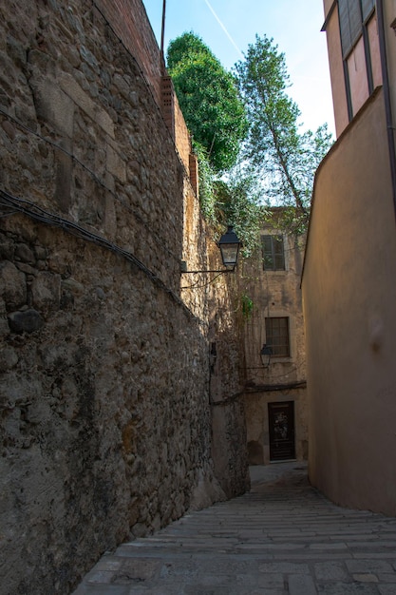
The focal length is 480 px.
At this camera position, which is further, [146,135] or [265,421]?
[265,421]

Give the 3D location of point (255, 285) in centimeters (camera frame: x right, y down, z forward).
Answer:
(186, -38, 1540)

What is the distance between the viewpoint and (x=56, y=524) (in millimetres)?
2320

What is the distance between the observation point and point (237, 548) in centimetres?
308

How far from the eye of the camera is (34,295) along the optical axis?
234 centimetres

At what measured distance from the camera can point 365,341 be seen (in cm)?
506

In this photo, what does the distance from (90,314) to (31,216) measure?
0.83m

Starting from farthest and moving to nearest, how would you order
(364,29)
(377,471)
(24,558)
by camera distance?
(364,29), (377,471), (24,558)

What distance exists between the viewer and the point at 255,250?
1348 cm

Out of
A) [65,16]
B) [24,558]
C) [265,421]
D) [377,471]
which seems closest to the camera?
[24,558]

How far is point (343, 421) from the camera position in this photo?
5906 millimetres

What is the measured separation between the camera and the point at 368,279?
16.3 feet

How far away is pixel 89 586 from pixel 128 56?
3.74m

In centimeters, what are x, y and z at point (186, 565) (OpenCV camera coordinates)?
(-6, 149, 268)

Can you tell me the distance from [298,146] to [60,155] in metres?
10.4

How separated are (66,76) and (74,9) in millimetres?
546

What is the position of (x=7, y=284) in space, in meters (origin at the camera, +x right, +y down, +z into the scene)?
(-0.85, -0.06, 2.13)

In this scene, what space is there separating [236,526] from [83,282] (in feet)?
8.75

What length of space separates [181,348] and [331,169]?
3047mm

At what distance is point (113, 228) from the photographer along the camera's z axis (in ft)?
11.3

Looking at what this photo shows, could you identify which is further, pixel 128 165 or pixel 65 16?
pixel 128 165

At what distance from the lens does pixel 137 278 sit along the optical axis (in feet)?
12.7

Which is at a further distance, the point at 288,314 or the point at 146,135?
the point at 288,314
